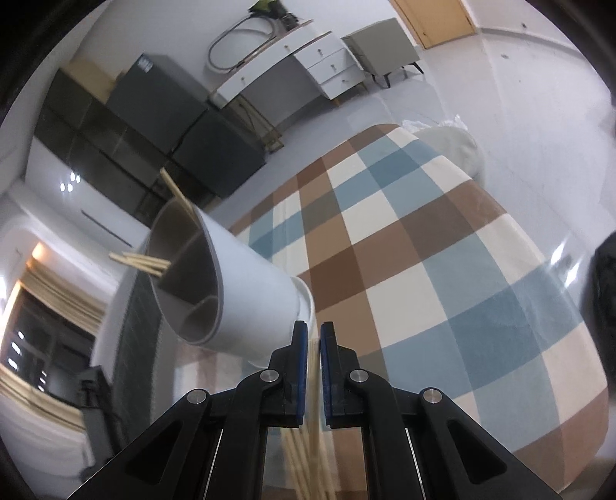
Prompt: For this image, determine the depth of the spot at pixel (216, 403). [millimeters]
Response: 67 millimeters

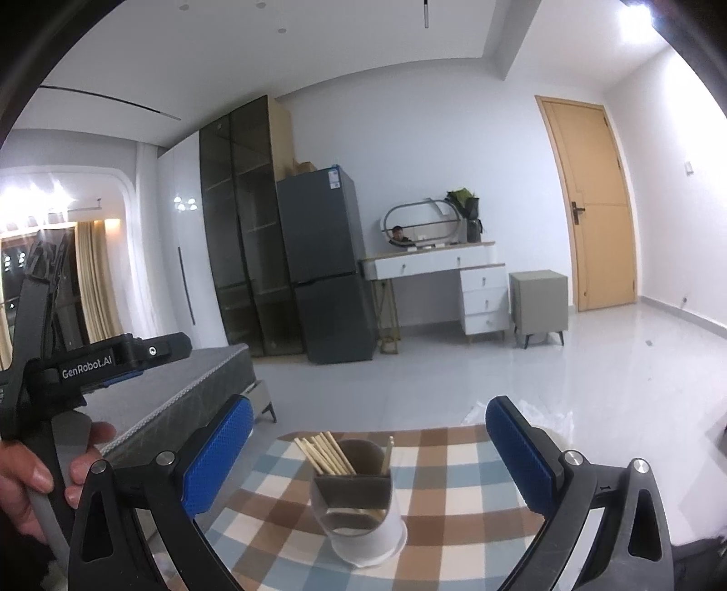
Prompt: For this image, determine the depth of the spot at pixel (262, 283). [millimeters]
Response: 2114 millimeters

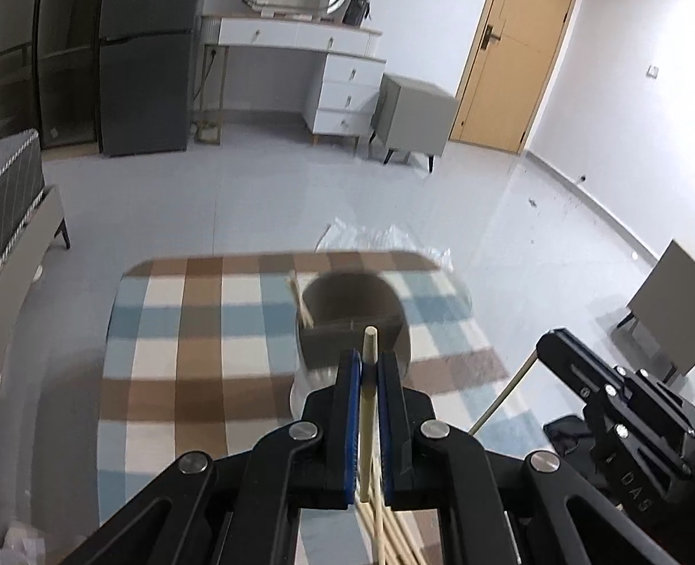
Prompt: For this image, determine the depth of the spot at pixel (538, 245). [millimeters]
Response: 1619 millimeters

